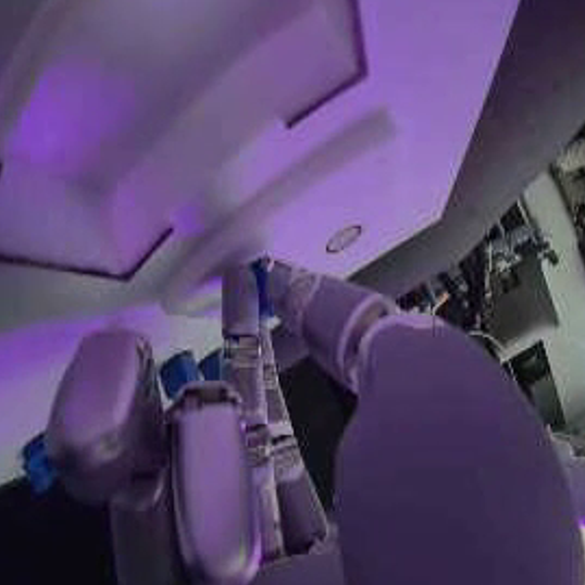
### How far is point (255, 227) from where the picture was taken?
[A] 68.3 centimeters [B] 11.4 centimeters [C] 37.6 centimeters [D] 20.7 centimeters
[B]

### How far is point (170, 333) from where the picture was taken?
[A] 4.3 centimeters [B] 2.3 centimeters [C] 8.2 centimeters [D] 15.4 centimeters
[D]

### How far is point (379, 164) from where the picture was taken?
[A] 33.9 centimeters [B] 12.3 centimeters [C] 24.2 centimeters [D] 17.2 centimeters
[B]

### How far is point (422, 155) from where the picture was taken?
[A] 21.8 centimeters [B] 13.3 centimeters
[B]

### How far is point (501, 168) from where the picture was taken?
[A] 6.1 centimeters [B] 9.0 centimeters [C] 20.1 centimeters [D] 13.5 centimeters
[C]

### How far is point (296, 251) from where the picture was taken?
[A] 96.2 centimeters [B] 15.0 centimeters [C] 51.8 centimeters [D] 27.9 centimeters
[B]

